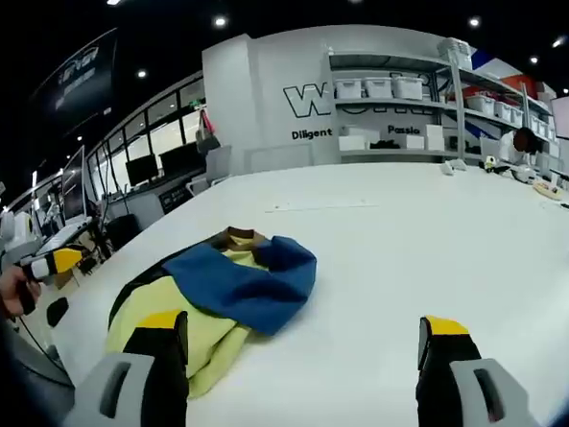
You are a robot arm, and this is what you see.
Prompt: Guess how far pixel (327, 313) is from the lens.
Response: 20.4 centimetres

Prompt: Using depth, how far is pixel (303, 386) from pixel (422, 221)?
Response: 37.5 centimetres

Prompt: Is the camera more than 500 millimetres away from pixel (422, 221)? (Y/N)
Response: N

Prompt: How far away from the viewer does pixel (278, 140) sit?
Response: 267.2 centimetres

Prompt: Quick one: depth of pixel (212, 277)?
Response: 27.6 centimetres

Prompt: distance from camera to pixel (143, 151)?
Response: 364.5 centimetres

